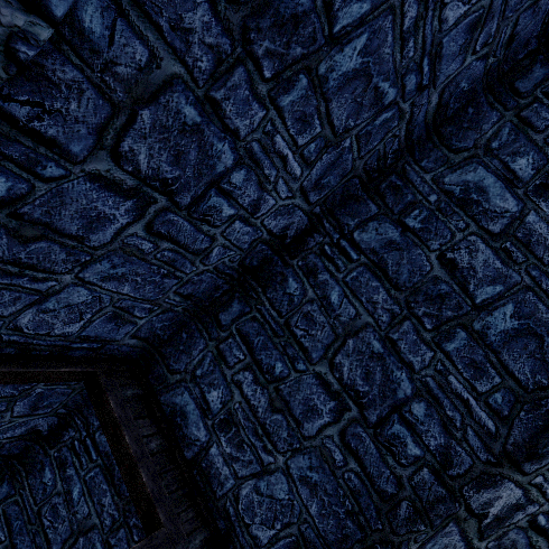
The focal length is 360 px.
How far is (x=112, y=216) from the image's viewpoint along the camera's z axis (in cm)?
252

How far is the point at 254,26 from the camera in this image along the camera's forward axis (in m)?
2.01

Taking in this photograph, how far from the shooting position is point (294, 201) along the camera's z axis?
3.52 m

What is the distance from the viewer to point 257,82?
228 centimetres

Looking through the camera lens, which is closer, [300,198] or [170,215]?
[170,215]

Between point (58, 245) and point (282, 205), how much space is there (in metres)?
1.85

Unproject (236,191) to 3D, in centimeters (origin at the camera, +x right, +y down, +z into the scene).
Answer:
(-29, -66, 297)

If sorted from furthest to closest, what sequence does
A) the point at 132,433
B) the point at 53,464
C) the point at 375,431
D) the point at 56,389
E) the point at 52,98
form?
the point at 53,464
the point at 56,389
the point at 132,433
the point at 375,431
the point at 52,98

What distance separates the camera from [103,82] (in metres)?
1.85

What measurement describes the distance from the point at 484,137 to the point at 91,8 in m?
3.56

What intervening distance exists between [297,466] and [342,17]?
3.66m

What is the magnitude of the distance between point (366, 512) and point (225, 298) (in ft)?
8.47

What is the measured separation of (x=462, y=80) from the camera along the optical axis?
11.2ft

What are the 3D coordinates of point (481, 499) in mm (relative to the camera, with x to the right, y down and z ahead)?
(1607, 1747, 2559)

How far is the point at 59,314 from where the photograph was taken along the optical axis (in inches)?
119

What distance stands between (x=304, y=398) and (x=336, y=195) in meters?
2.16

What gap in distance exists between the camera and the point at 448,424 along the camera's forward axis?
10.0ft

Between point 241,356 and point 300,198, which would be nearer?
point 300,198

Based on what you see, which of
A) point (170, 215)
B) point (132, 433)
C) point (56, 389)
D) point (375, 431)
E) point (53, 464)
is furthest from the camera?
point (53, 464)

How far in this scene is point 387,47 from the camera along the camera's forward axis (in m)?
2.60

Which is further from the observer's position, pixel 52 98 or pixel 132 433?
pixel 132 433

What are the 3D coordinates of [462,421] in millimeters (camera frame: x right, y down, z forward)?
(1691, 1328, 3016)

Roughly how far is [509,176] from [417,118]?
108 centimetres
